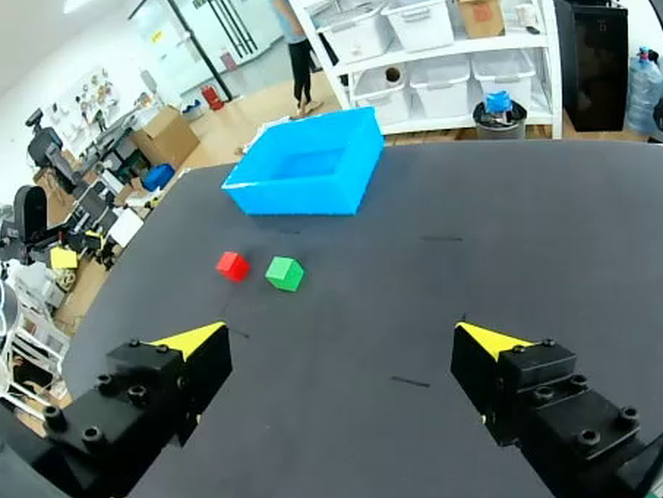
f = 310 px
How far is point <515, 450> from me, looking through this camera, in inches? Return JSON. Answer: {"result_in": 6.8}
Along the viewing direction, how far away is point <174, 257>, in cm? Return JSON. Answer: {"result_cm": 55.2}
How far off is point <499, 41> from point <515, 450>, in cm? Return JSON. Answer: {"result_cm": 138.4}
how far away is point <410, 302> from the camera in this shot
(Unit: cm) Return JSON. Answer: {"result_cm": 30.1}
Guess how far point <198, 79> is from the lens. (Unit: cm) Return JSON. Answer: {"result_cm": 389.2}
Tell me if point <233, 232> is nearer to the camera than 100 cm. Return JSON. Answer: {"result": true}
